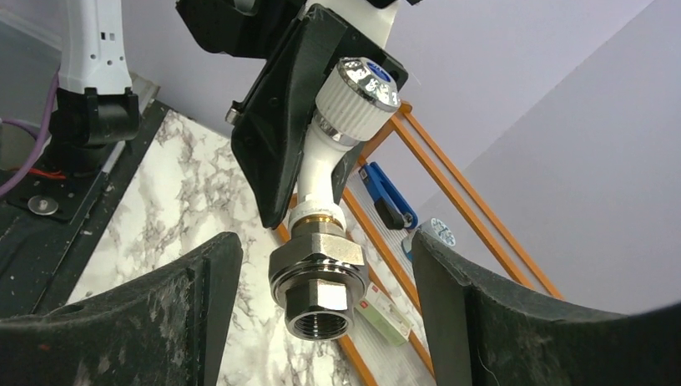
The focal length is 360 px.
| nearer of the surface at (148,270) and the surface at (627,296) | The surface at (148,270) |
| the surface at (589,13) distance from the surface at (98,83) | 35.3 inches |
| the surface at (589,13) rearward offset from the surface at (172,241) | 8.2 inches |
| depth at the surface at (81,93) | 16.2 inches |
| farthest of the surface at (98,83) and the surface at (384,368) | The surface at (384,368) |
| line length the surface at (81,93) to the surface at (627,296) | 33.3 inches |
| straight-line distance the surface at (384,368) to the surface at (172,241) | 16.4 inches |
